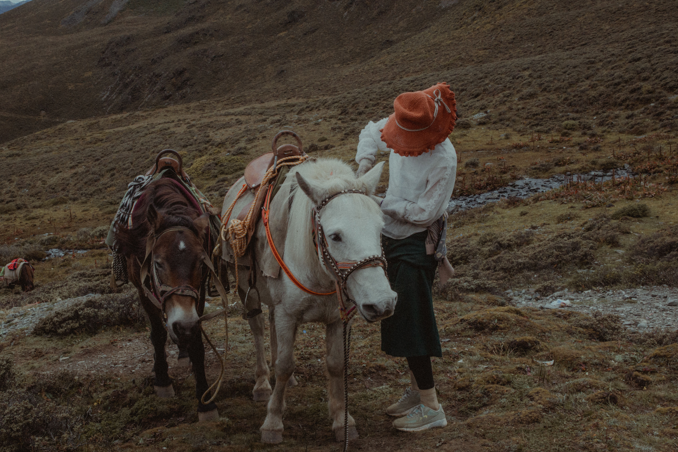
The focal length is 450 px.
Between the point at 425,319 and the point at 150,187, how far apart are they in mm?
2567

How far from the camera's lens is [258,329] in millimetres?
4407

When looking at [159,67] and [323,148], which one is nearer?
[323,148]

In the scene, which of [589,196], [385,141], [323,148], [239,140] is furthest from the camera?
[239,140]

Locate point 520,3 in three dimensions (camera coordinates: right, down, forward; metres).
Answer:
(18.41, -22.65, 47.04)

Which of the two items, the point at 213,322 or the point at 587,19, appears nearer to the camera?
the point at 213,322

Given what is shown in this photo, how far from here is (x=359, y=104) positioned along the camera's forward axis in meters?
31.5

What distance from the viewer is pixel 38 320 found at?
6396 millimetres

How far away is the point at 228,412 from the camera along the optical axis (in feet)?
12.8

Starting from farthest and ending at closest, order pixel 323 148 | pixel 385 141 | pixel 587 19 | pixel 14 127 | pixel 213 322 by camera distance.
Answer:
pixel 14 127 → pixel 587 19 → pixel 323 148 → pixel 213 322 → pixel 385 141

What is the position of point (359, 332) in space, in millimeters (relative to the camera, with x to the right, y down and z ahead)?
(250, 1338, 5673)

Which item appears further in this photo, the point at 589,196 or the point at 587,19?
the point at 587,19

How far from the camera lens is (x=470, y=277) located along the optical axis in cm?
782

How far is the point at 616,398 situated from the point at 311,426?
7.47 ft

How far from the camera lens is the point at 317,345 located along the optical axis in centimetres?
540

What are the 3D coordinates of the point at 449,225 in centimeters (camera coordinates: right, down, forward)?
(274, -1, 1143)

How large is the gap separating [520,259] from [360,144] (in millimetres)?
5488

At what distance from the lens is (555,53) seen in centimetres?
3185

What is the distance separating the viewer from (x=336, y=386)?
343 centimetres

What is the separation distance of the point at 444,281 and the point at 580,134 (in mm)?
17727

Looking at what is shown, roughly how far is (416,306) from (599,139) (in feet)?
56.0

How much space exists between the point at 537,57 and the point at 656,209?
2594 cm

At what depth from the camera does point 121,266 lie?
4.55 m
